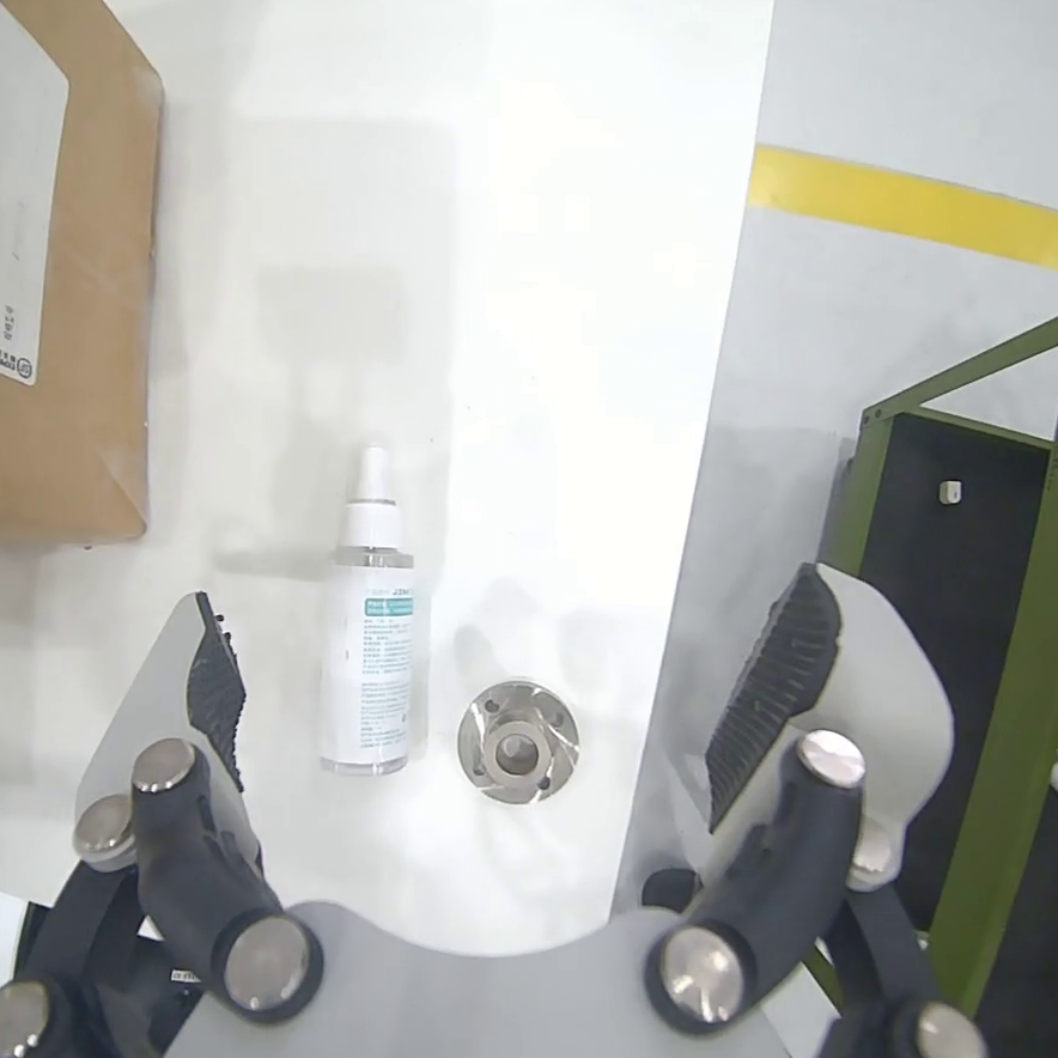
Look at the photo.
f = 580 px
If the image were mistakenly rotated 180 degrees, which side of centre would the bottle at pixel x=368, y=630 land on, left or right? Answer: right
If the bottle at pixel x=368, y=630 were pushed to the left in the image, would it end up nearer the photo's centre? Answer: no
